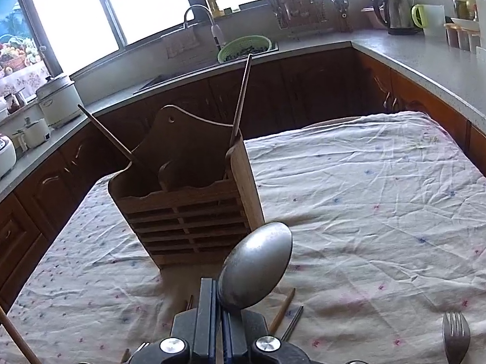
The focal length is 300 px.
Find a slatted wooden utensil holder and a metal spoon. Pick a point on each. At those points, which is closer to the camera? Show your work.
Slatted wooden utensil holder: pixel (188, 215), depth ≈ 31.4 cm
Metal spoon: pixel (254, 267), depth ≈ 9.8 cm
Compare the depths: 9.8 < 31.4
Closer: metal spoon
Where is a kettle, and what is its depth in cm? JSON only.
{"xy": [390, 4], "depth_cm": 94.1}
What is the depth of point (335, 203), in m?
0.371
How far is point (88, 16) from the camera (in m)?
1.810
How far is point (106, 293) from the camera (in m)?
0.374
